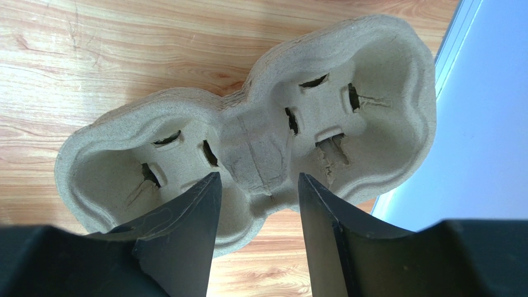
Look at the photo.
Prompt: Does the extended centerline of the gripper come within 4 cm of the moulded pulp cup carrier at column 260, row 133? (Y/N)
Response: Y

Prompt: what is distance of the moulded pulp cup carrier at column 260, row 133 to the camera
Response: 13.4 cm

